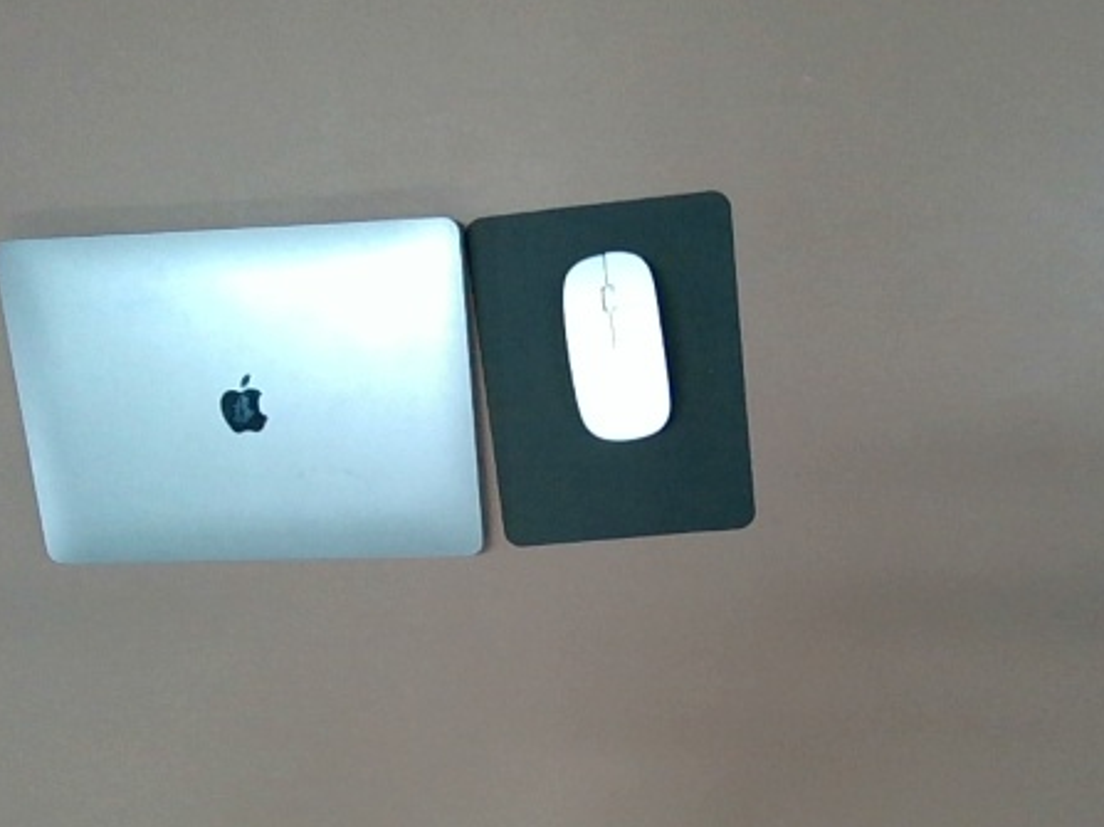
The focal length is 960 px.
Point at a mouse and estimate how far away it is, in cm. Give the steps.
Pixel: (608, 290)
Opposite edges: (602, 254), (629, 440)
Apparent size = sqrt((629 - 602)^2 + (440 - 254)^2) = 188 px
Physical size: about 11.3 cm
Depth = focal length * physical size / apparent size = 960 * 11.3 / 188 = 57.7 cm
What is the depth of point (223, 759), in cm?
67.5
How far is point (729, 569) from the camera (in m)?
0.623
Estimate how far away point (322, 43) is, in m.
0.567
